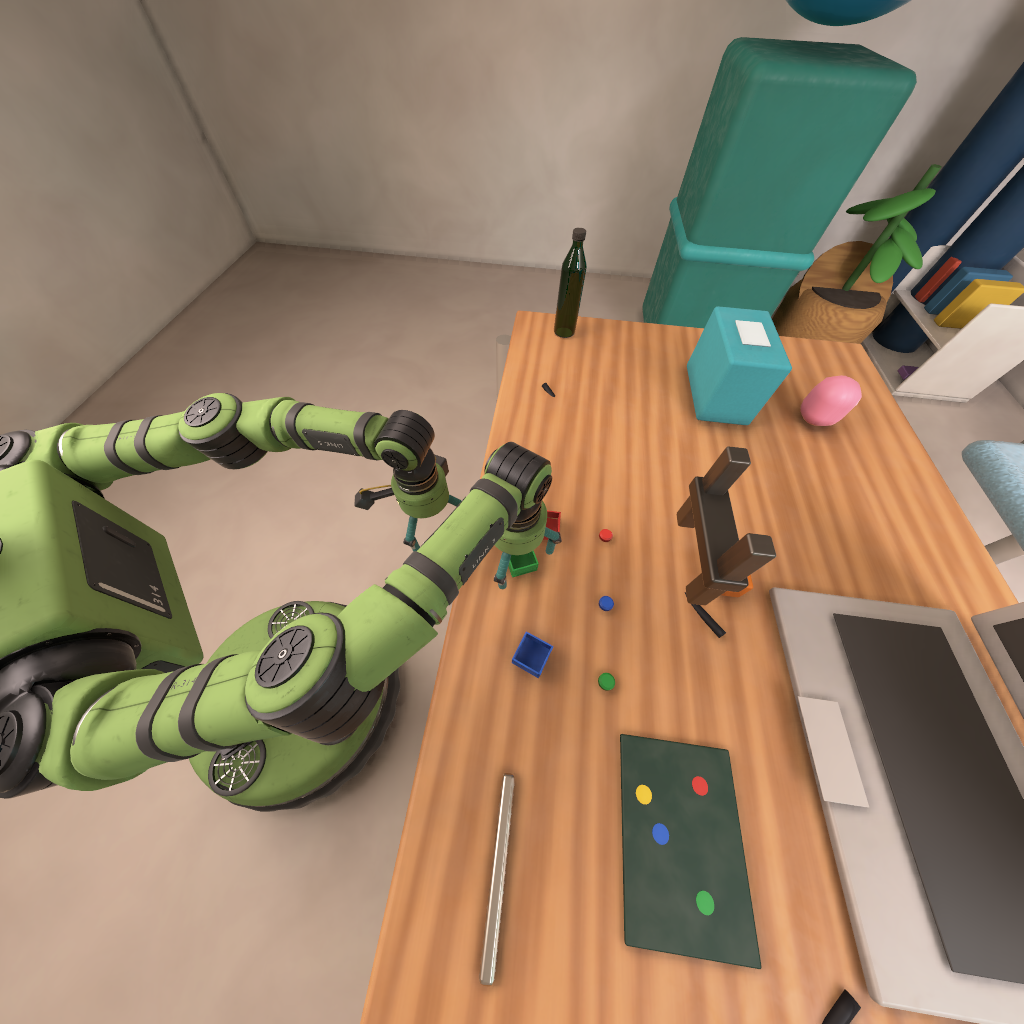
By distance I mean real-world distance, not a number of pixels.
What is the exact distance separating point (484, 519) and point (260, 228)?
151.20 inches

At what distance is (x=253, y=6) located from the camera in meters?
1.973

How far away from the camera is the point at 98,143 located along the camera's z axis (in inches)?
75.08

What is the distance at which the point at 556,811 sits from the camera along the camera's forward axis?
51.6 centimetres

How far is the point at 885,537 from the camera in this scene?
2.506 ft

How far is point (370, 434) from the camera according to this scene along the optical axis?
490 millimetres

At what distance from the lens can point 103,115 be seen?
1.913 meters

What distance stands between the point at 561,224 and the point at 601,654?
300.2cm

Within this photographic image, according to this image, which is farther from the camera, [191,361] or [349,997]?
[191,361]

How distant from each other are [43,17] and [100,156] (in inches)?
17.88

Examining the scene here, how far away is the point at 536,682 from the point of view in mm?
602

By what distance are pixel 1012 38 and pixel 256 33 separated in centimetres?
379.6

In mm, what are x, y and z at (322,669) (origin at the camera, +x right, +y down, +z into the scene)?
(-147, 122, 290)

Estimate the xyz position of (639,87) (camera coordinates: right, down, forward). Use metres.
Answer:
(0.695, -2.315, 2.037)

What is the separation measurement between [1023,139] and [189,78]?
172.03 inches

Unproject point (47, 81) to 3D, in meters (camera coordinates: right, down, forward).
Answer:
(-2.112, -1.958, 1.698)

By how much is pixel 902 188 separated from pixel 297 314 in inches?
149.90

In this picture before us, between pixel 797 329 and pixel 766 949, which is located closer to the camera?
pixel 766 949

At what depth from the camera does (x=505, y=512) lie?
39.0cm

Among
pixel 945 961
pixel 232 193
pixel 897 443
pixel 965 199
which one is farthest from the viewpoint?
pixel 232 193

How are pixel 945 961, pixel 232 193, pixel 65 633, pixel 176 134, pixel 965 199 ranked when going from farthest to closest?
pixel 232 193, pixel 176 134, pixel 965 199, pixel 945 961, pixel 65 633

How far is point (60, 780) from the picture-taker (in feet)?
1.071

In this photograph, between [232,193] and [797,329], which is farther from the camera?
[232,193]
